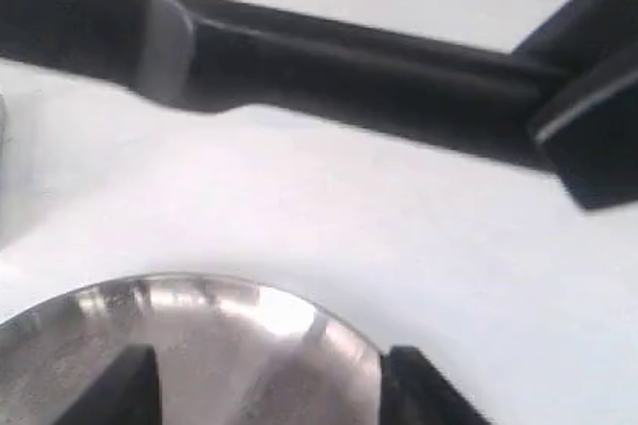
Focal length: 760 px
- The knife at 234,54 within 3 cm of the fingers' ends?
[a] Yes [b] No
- b
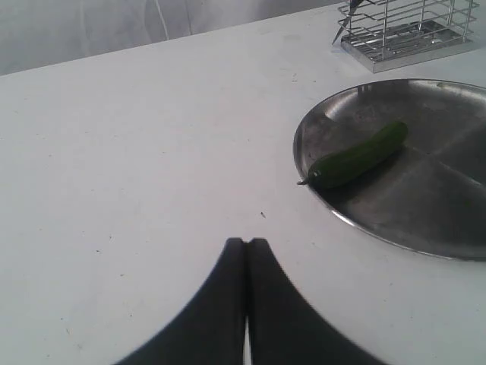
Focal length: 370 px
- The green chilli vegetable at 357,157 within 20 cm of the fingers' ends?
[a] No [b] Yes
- a
